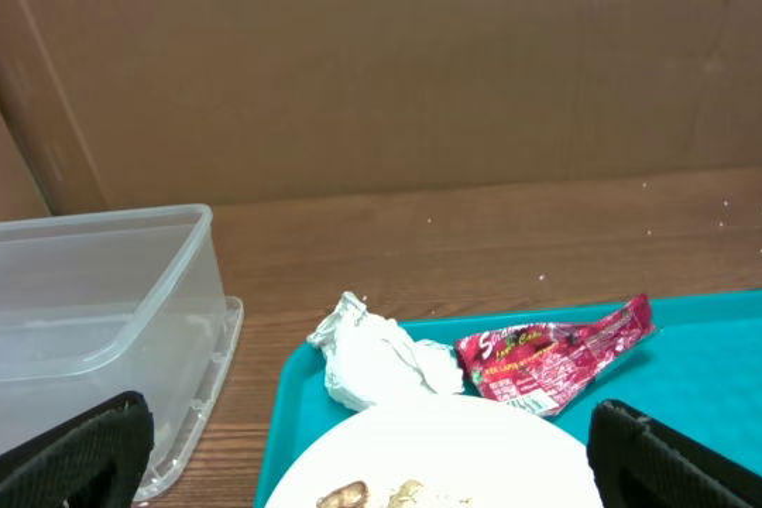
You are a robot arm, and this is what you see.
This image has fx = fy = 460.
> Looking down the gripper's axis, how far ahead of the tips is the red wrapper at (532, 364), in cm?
17.0 cm ahead.
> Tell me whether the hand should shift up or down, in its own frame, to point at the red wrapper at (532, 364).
You'd move down.
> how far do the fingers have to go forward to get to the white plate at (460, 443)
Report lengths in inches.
Approximately 4.5 in.
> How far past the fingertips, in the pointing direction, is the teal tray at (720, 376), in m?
0.162 m or so.
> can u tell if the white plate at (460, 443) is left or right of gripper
My answer: right.
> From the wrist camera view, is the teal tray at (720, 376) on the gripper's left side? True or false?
False
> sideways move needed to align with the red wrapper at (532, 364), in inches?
I'd say 4.2 in to the right.
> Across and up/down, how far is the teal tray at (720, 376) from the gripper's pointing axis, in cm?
You'd move 22.8 cm to the right and 12.9 cm down.
